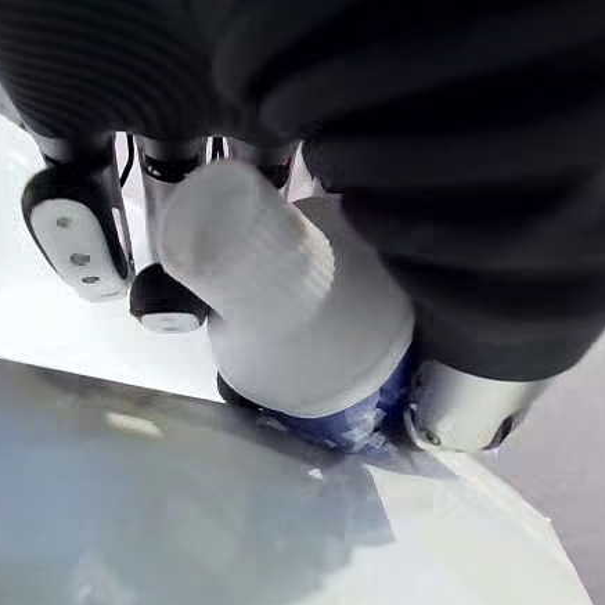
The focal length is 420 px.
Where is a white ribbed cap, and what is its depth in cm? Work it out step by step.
Position in the image: (236, 244)
Opposite edges: (178, 189), (312, 316)
Size in the image = √((312 - 178)² + (316 - 189)²) = 185 px
True size ≈ 3.6 cm
Depth = focal length · true size / size in the image = 420 · 3.6 / 185 = 8.2 cm
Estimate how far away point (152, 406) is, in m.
0.079
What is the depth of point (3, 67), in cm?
6.6
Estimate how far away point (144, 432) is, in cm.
7.2
